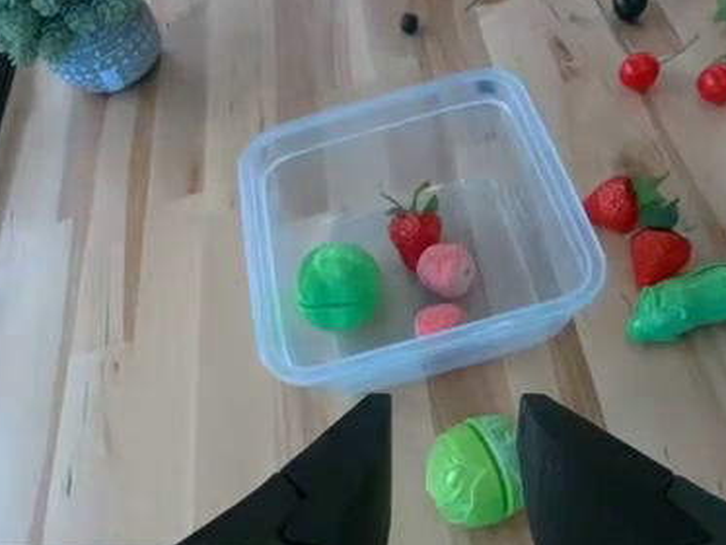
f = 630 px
The axial distance from the jaws to the green pod at 713,296 is 21.1 cm.
Measured against the claw, the green pod at 713,296 lies right.
Moving straight along its axis, the tool tip reaches the level of the strawberry at 413,228 after 25.9 cm.
The lateral offset of the strawberry at 413,228 from the gripper fingertips is 0.9 cm left.
